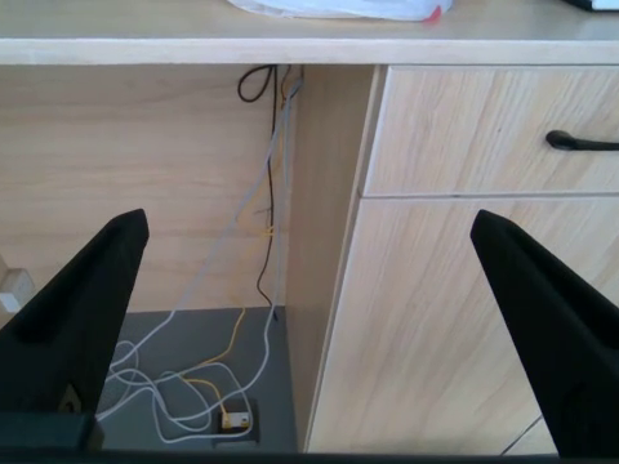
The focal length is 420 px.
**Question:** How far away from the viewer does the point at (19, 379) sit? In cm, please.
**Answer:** 6.9 cm

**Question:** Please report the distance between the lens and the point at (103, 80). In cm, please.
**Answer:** 77.3 cm

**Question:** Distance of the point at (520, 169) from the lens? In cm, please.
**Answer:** 41.9 cm

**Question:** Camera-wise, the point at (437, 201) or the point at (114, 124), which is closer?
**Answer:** the point at (437, 201)

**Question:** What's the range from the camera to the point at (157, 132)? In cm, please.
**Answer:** 85.1 cm

